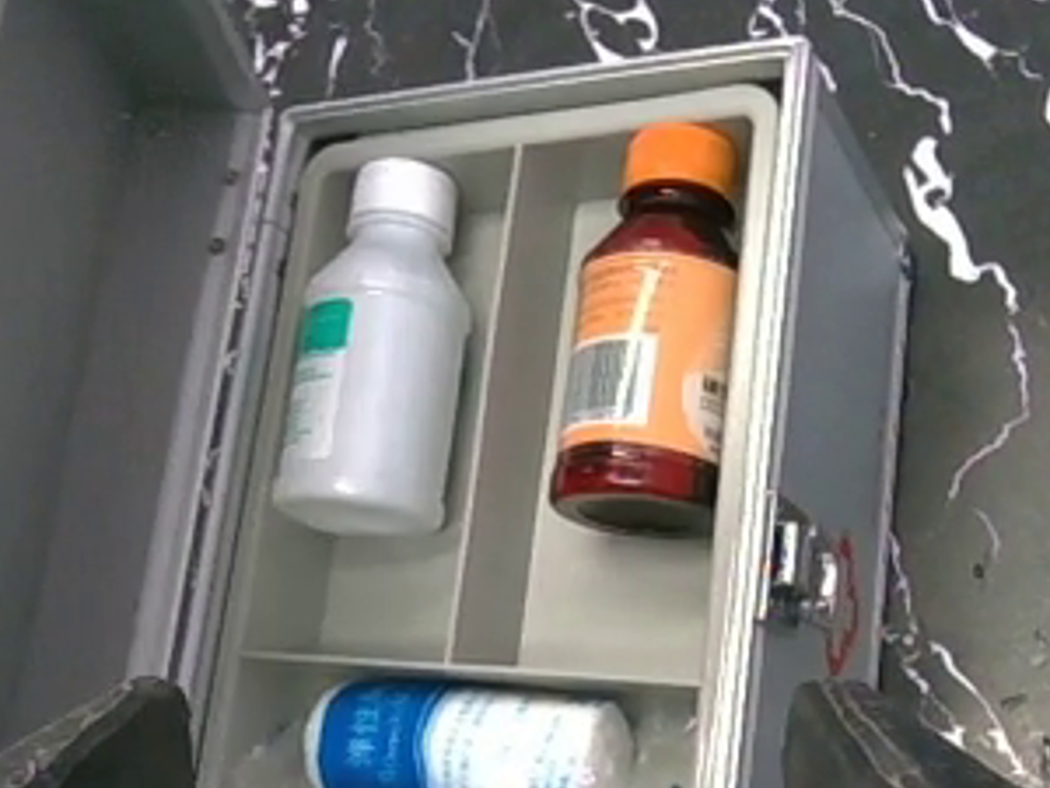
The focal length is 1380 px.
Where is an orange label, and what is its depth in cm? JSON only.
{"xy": [645, 379], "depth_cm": 33.1}
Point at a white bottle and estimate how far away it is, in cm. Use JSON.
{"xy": [390, 316], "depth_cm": 37.1}
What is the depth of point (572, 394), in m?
0.342
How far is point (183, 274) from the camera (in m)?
0.390
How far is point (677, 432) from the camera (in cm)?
33.0
